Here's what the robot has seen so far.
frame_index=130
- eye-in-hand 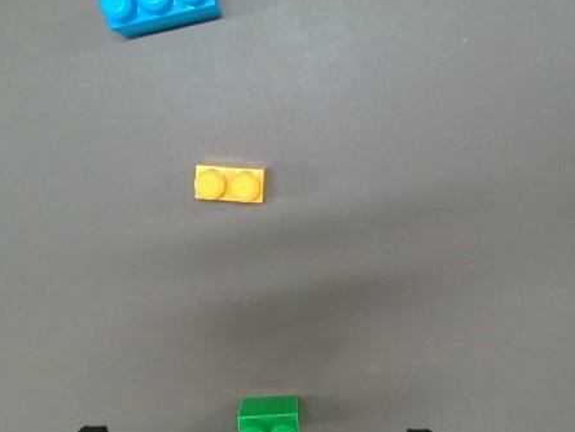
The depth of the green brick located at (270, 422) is 50 centimetres.
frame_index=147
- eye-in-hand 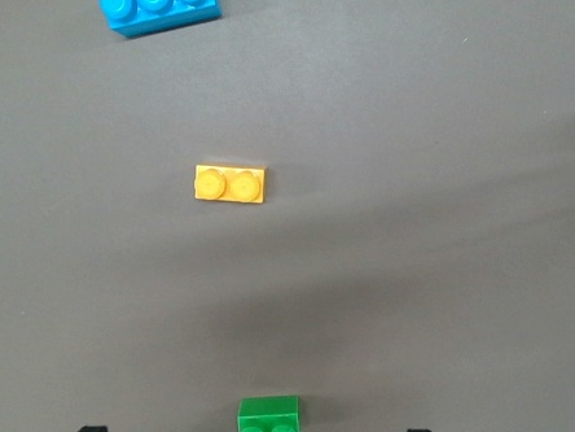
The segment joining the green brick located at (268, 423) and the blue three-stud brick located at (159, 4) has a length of 40 centimetres.
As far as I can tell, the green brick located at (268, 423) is 50 centimetres from the camera.
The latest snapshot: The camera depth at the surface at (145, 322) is 53 centimetres.
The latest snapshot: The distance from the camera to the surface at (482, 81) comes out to 48 centimetres.
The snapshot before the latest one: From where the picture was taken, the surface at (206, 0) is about 44 centimetres away.
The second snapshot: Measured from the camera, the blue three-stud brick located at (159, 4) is 42 centimetres away.
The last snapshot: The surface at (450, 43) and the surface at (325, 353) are 33 centimetres apart.
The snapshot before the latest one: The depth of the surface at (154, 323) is 53 centimetres.
